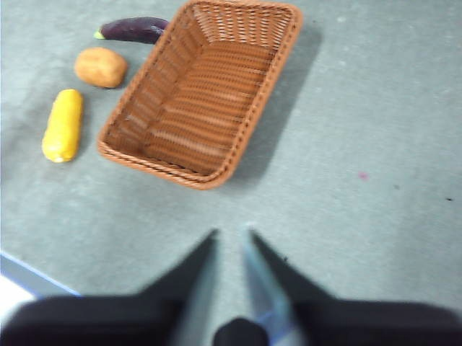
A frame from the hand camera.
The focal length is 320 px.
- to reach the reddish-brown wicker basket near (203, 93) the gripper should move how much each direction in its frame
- 5 cm to the left, 1 cm up and 37 cm forward to reach the reddish-brown wicker basket.
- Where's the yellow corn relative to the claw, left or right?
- Hmm, left.
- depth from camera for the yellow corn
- Roughly 48 cm.
